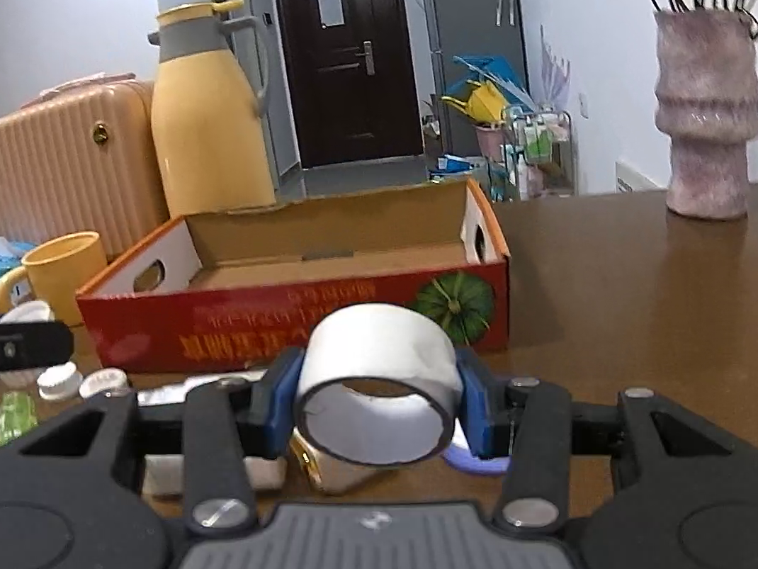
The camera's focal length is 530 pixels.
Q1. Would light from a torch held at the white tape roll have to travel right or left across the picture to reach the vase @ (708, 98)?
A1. right

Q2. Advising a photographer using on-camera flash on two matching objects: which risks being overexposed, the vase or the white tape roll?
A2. the white tape roll

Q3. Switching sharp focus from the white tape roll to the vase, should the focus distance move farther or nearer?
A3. farther

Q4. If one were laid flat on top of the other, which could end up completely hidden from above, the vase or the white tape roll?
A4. the white tape roll

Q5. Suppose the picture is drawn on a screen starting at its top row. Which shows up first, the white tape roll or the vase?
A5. the vase

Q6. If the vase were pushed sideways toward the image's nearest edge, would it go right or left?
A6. right

